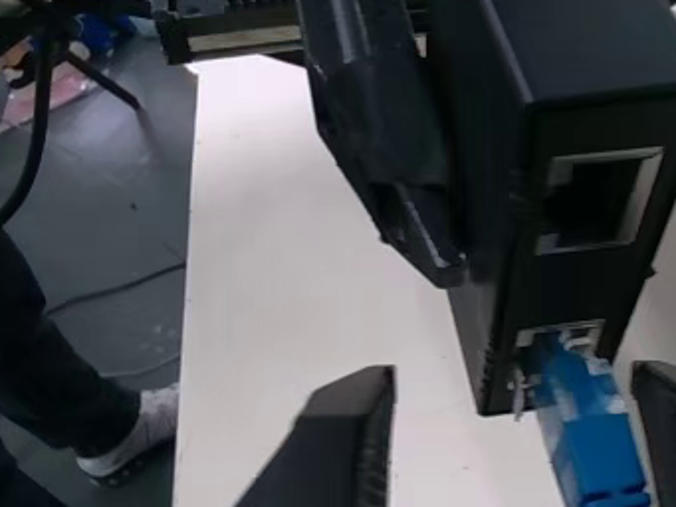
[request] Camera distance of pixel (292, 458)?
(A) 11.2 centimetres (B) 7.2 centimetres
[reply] (B) 7.2 centimetres
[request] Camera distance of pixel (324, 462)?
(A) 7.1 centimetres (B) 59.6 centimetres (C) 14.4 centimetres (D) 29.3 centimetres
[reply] (A) 7.1 centimetres
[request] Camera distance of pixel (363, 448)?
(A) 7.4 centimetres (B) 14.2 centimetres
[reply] (A) 7.4 centimetres
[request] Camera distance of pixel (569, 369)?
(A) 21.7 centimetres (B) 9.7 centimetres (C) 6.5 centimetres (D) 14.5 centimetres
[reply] (B) 9.7 centimetres
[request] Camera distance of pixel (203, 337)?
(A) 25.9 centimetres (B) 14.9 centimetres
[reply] (A) 25.9 centimetres
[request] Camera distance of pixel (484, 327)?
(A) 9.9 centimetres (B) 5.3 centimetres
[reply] (A) 9.9 centimetres
